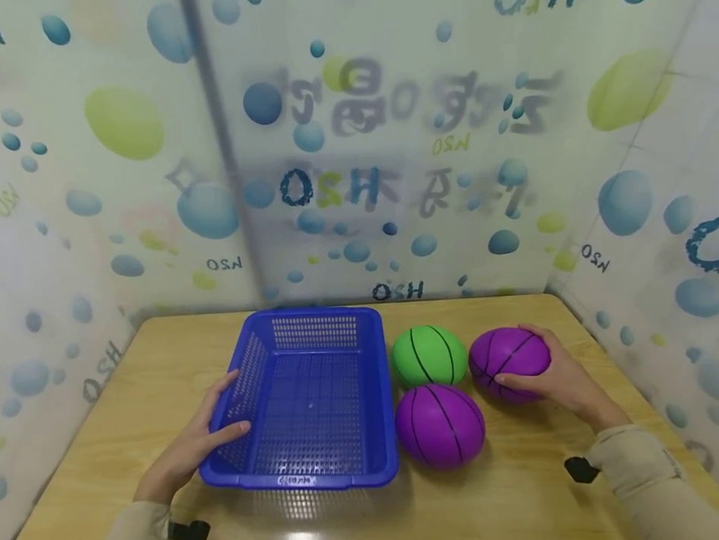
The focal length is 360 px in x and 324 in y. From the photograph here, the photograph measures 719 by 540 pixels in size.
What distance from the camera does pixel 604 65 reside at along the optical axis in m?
0.60

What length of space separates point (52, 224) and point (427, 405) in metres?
0.72

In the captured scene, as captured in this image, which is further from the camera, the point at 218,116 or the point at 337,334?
the point at 337,334

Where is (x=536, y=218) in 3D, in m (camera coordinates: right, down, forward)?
(0.366, -0.119, 0.787)

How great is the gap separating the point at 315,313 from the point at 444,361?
25.8cm

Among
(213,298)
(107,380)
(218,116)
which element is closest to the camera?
(218,116)

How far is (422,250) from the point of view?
0.81m

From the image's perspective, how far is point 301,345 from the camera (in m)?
0.74

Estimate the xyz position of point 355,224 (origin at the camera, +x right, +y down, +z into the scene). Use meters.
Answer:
(-0.010, -0.108, 0.767)

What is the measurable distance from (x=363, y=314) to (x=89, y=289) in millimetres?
544

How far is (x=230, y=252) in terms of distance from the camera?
0.75 m

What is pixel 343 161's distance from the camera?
2.244 feet

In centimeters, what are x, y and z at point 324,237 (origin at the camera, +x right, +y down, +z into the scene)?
(-7.7, -8.0, 78.5)

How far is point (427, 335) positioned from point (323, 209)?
34.3cm

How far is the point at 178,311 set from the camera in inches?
33.24

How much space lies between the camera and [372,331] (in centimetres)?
67.7

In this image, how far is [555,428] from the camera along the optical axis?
624 millimetres

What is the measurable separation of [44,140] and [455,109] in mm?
718

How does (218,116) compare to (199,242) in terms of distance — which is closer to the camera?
(218,116)

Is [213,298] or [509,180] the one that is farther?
[213,298]

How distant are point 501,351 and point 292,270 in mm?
466

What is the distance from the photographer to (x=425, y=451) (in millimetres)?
496

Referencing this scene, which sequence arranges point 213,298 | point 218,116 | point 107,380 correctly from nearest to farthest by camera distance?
point 218,116
point 107,380
point 213,298
